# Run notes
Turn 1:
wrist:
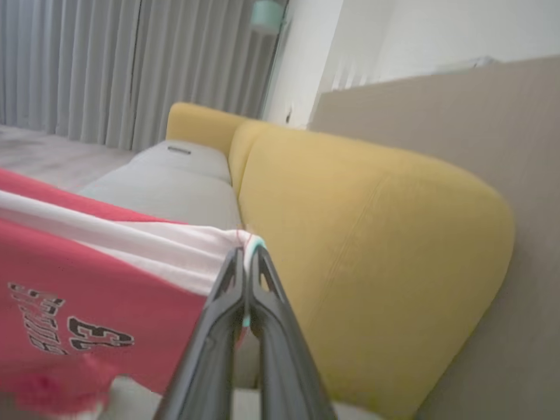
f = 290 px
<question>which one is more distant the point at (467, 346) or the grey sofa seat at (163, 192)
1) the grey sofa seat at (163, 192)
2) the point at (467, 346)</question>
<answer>1) the grey sofa seat at (163, 192)</answer>
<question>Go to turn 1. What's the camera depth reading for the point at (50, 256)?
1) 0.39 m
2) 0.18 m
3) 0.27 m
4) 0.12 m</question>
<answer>4) 0.12 m</answer>
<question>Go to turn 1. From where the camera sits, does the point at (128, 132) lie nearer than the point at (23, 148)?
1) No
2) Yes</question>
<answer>1) No</answer>
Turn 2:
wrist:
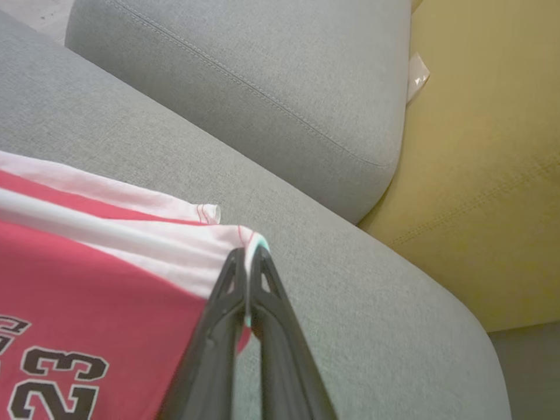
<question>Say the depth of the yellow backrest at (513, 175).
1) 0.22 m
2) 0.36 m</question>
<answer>2) 0.36 m</answer>
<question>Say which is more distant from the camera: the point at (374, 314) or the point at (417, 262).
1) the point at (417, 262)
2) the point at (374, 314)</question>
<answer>1) the point at (417, 262)</answer>
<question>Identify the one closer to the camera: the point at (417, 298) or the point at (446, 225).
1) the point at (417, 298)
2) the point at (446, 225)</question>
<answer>1) the point at (417, 298)</answer>
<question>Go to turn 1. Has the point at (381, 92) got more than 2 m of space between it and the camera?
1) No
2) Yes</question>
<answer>1) No</answer>
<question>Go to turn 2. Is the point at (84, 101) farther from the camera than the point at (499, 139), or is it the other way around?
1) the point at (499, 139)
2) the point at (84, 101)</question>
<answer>1) the point at (499, 139)</answer>
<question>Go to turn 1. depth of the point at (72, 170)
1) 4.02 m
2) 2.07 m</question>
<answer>2) 2.07 m</answer>
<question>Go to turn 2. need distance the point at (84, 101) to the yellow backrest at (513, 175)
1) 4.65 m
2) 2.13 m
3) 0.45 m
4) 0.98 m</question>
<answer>3) 0.45 m</answer>
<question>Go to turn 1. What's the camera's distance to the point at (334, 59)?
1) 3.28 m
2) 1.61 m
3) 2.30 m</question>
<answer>2) 1.61 m</answer>
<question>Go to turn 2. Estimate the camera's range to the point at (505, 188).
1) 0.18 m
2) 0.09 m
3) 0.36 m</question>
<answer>3) 0.36 m</answer>
